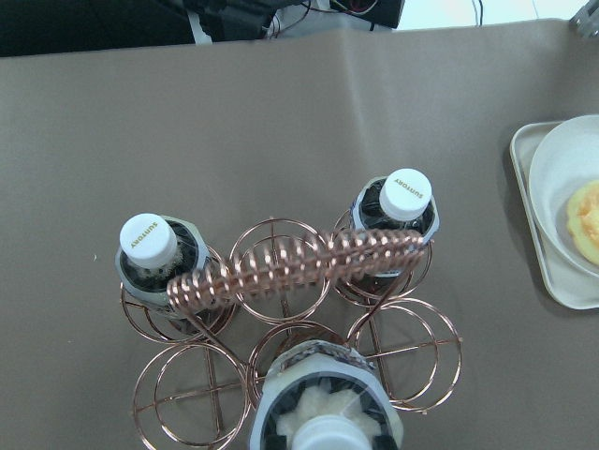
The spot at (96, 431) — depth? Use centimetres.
39.5 centimetres.
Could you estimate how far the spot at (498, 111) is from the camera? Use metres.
0.500 metres or so.
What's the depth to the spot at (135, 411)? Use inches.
The camera is 15.7 inches from the spot at (135, 411).
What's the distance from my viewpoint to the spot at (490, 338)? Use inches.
That's 17.0 inches.
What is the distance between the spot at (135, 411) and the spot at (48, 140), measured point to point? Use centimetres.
Estimated: 29.5 centimetres.
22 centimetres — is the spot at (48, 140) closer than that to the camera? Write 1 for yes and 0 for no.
0
